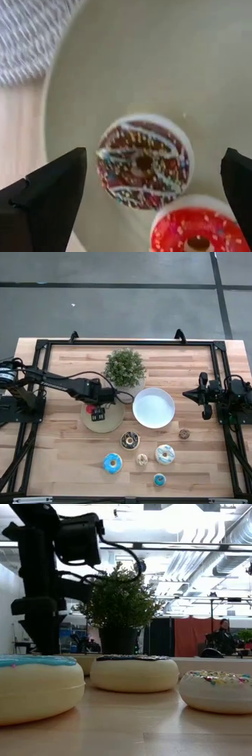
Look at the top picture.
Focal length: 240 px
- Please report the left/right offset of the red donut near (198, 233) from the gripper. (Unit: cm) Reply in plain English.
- The arm's lateral step to align the jaws with the red donut near (198, 233) is 2.1 cm right.
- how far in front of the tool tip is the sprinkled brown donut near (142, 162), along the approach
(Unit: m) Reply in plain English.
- Projected onto the approach axis, the distance from the fingertips to the sprinkled brown donut near (142, 162) comes to 0.008 m.
